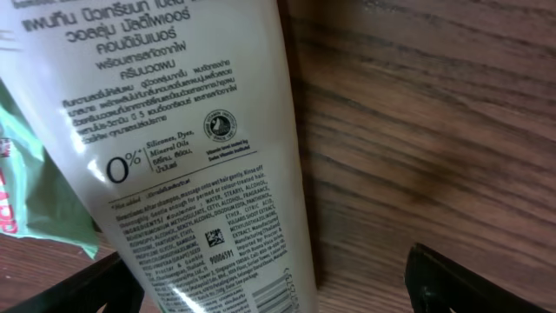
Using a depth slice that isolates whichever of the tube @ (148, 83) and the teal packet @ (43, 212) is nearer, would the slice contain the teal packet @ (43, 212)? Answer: No
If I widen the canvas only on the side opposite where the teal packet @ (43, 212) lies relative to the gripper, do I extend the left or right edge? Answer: Right
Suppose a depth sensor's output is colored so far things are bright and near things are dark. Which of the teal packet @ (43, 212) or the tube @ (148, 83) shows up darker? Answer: The tube
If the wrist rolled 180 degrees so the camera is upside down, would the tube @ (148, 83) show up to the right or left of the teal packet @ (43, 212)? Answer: Left
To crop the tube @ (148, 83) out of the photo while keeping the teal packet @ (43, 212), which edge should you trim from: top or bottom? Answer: Top
